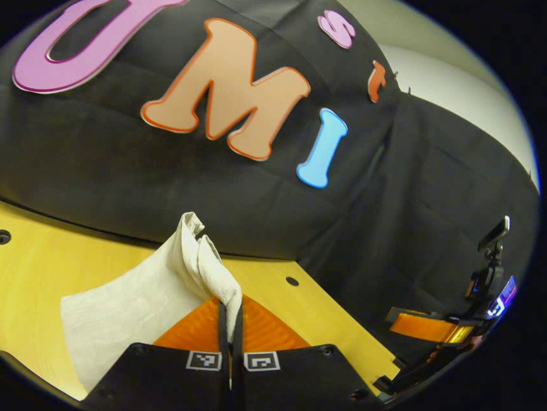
I want to know how far the spot at (124,200) is from the camera.
(A) 21.5 centimetres
(B) 52.2 centimetres
(C) 81.5 centimetres
(D) 33.5 centimetres

D

which one is more distant the spot at (181,83) or the spot at (242,245)
(A) the spot at (181,83)
(B) the spot at (242,245)

B

Can you tell how much farther the camera is from the spot at (236,201) than from the spot at (234,131)?
(A) 8.5 centimetres
(B) 6.0 centimetres

A

Can you estimate how far the spot at (242,245) is from the spot at (189,139)?
(A) 8.3 centimetres
(B) 4.0 centimetres
(C) 34.7 centimetres
(D) 17.0 centimetres

C

